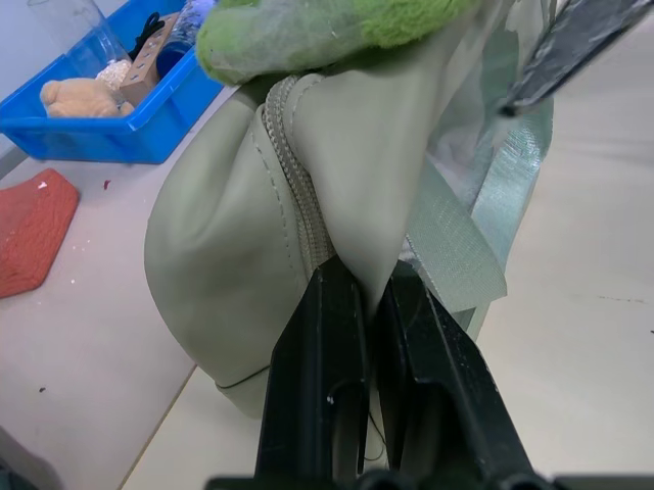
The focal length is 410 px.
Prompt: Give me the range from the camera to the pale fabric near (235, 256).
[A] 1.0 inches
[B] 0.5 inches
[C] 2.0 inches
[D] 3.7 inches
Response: [D]

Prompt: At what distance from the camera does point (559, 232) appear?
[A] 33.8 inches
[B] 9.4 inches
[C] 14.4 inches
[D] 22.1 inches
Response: [B]

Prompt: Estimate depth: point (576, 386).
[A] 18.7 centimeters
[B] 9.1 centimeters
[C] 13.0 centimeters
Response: [A]

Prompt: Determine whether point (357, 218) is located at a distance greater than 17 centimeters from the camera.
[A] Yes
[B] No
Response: [B]

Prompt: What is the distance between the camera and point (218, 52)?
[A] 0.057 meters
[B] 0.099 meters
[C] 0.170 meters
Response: [B]

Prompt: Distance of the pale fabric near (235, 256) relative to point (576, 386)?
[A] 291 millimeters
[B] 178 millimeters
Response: [B]

